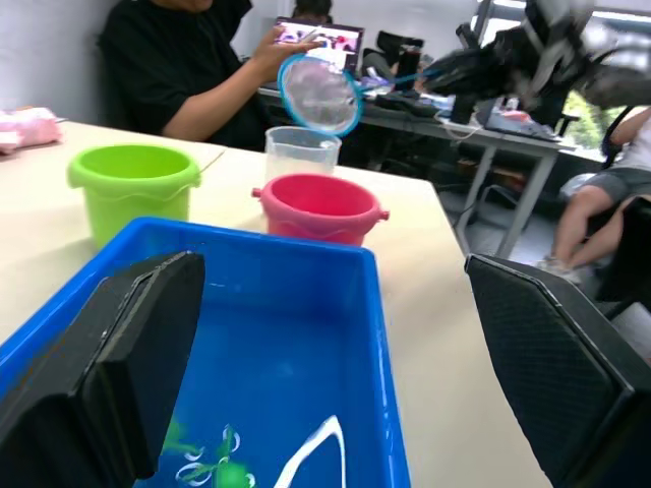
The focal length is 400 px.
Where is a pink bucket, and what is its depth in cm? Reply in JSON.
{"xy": [301, 218], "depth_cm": 33.7}
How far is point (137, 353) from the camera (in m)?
0.060
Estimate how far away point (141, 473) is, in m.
0.068
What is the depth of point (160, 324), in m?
0.069
